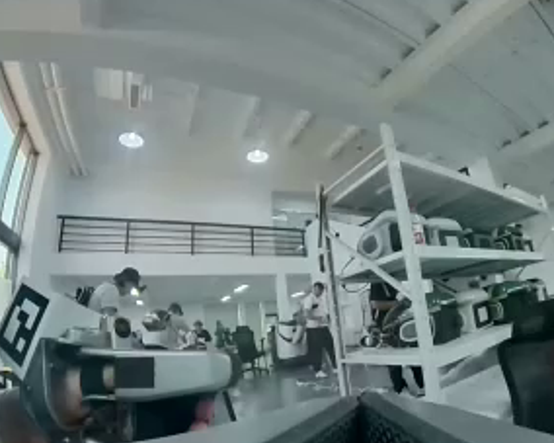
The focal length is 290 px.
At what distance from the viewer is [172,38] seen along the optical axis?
1632 mm

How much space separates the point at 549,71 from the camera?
1.60 m

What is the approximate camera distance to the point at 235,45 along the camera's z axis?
1737 millimetres

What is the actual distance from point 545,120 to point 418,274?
281.2 cm

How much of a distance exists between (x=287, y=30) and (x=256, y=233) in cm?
583.0

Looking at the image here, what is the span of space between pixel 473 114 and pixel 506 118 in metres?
0.41

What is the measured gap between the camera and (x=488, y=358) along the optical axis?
1.74 metres

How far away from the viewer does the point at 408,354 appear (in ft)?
3.42

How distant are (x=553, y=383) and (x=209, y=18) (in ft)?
8.30

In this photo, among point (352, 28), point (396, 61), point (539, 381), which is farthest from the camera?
point (396, 61)

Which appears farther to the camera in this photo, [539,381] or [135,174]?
[135,174]

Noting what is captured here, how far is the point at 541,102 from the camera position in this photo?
194.4cm

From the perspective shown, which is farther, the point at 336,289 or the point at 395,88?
the point at 395,88

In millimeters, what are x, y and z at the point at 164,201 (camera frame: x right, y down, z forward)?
(-2548, -454, 6818)

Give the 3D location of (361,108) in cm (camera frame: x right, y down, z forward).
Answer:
(59.5, -85.6, 206.7)

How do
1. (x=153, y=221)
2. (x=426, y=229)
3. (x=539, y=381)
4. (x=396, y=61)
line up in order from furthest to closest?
(x=153, y=221)
(x=396, y=61)
(x=426, y=229)
(x=539, y=381)

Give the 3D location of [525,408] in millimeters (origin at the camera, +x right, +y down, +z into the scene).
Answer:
(977, 779, 769)

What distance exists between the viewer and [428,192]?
147.2 centimetres

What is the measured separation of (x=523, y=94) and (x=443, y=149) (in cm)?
91.5

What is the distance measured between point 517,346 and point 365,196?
3.520 ft

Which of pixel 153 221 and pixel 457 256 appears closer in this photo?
pixel 457 256

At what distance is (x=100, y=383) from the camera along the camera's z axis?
0.564 ft

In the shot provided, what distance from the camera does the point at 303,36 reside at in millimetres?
1726
